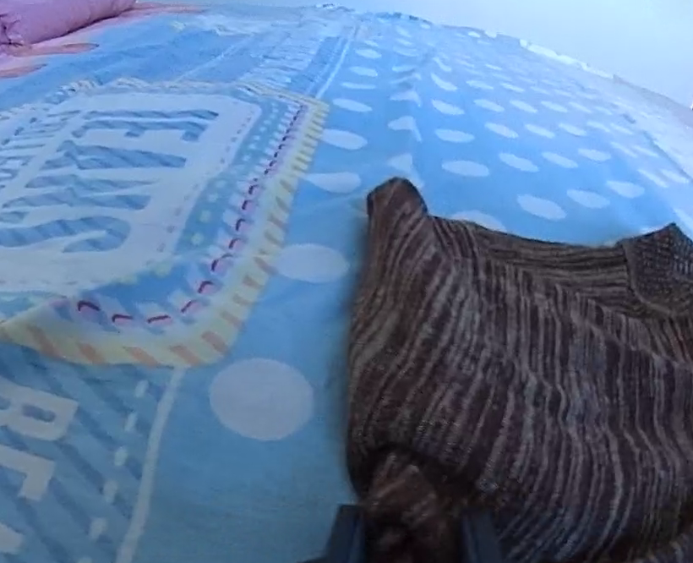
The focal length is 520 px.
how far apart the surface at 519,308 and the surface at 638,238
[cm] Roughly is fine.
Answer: 11 centimeters.
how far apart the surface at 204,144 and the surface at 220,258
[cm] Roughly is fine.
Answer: 12 centimeters.
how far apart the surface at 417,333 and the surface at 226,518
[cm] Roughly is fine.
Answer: 7 centimeters.
